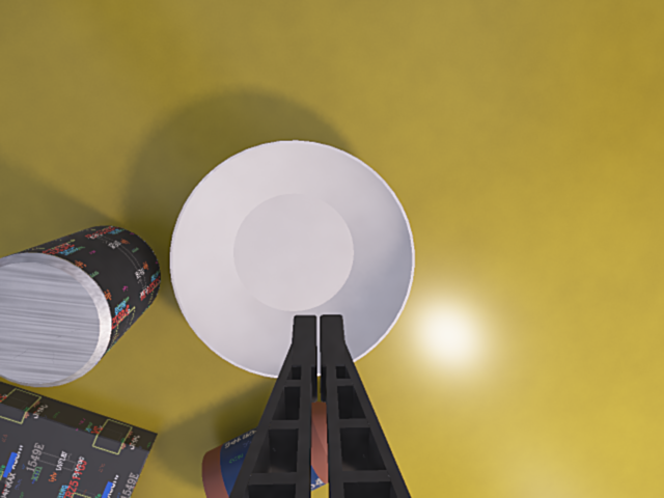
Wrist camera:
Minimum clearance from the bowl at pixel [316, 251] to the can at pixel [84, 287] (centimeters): 1.7
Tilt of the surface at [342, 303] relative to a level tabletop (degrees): 40
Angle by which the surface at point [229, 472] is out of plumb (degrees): 43
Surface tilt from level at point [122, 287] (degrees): 90
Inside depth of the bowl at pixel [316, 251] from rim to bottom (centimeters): 4.1
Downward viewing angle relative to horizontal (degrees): 78
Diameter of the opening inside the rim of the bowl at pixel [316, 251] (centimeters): 16.4
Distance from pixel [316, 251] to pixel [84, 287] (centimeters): 16.7
